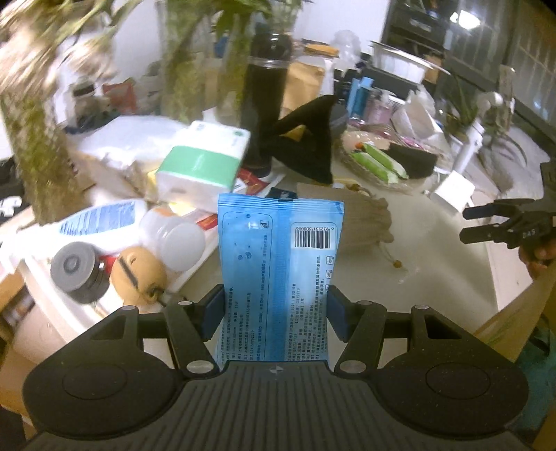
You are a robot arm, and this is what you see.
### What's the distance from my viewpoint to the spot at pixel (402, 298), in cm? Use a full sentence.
The spot at pixel (402, 298) appears at a camera distance of 30.3 cm.

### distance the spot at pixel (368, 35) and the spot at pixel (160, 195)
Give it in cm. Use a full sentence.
The 3D distance between the spot at pixel (368, 35) and the spot at pixel (160, 195) comes to 145.1 cm.

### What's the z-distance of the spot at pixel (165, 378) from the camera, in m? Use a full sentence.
The distance between the lens and the spot at pixel (165, 378) is 0.052 m.

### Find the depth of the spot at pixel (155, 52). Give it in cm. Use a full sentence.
The distance from the camera to the spot at pixel (155, 52) is 73.0 cm.

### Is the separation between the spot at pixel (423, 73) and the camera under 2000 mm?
yes

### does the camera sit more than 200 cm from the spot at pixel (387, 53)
no

